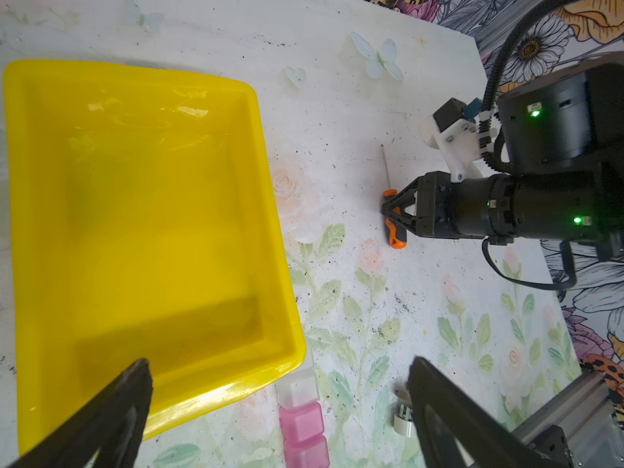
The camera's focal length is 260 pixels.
Input: Check whether the distance from the camera to the empty yellow bin located at (x=143, y=203) is below 300 mm. Answer yes or no.
Output: Yes.
Input: Measure the straight-line distance from the empty yellow bin located at (x=143, y=203) to the screwdriver located at (x=395, y=239). Tell me briefly.
Output: Around 312 mm, point to point.
Input: The screwdriver located at (x=395, y=239) and point (x=201, y=442): which one is nearer to the camera? Answer in a sentence.
Output: Point (x=201, y=442) sits closer.
Input: What's the depth of point (x=482, y=187) in this frame? Answer in a sentence.
Output: That's 279 mm.
Input: Straight-line distance, point (x=32, y=26) to point (x=191, y=208)? Answer in a sentence.
Output: That's roughly 222 mm.
Input: Tell me how far into the scene point (x=32, y=26) sits, measured from the camera. Answer in a sentence.
Output: It's about 218 mm away.
